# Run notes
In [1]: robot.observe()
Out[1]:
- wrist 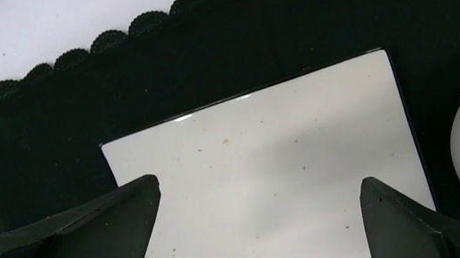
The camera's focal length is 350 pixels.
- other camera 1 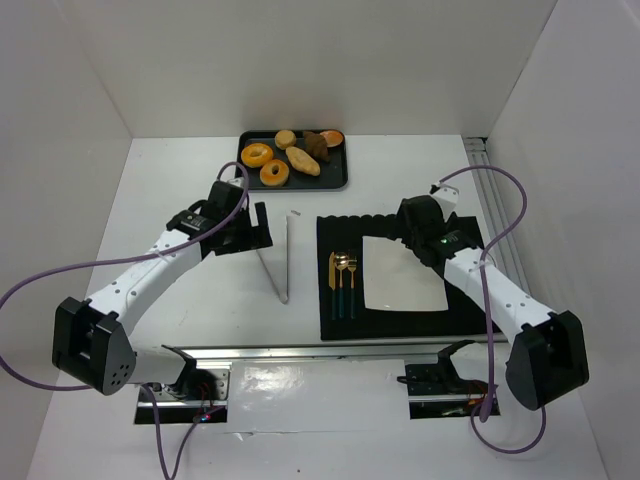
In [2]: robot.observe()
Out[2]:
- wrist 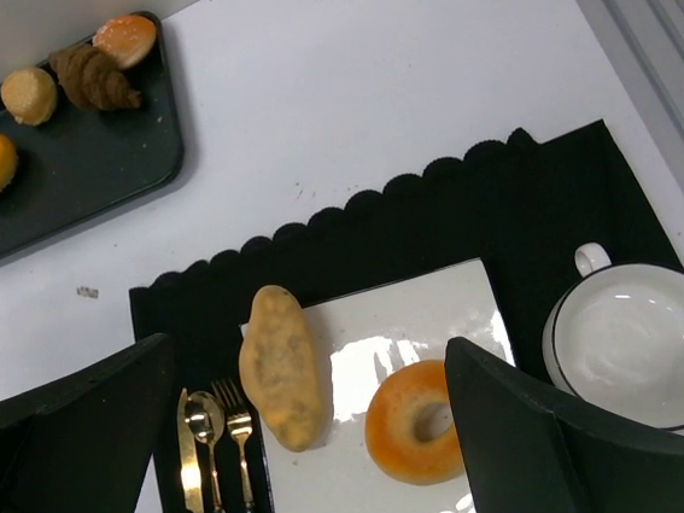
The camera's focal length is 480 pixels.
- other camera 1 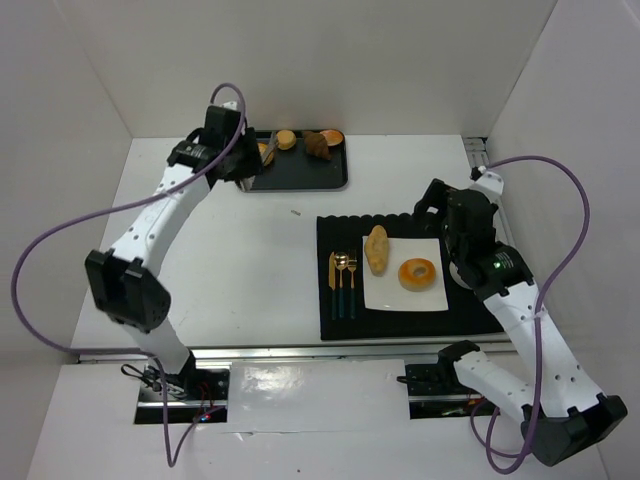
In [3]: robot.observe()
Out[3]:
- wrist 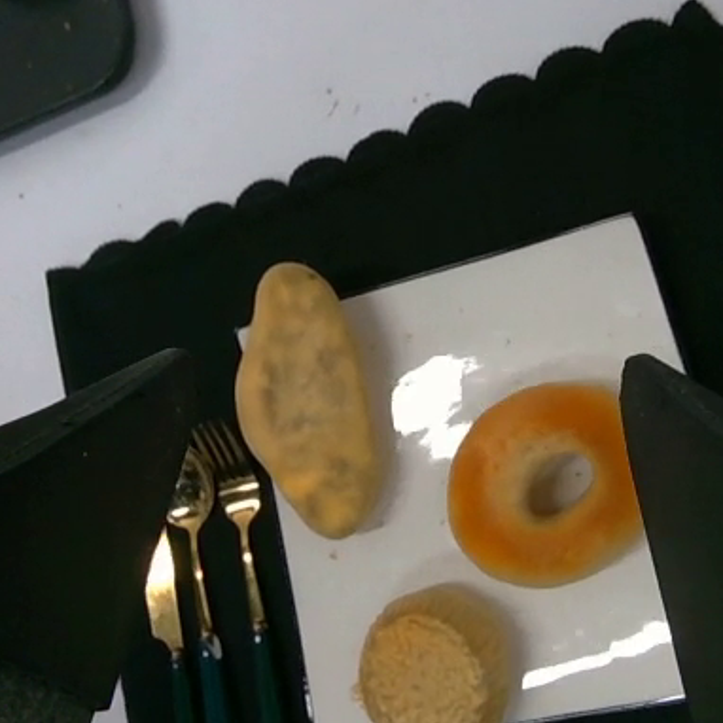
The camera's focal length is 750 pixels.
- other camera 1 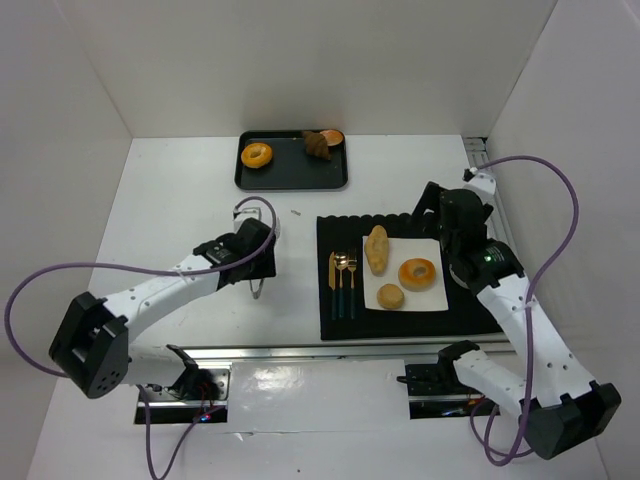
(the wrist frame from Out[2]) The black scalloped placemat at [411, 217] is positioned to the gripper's right.
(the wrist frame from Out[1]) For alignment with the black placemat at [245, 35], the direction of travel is left.
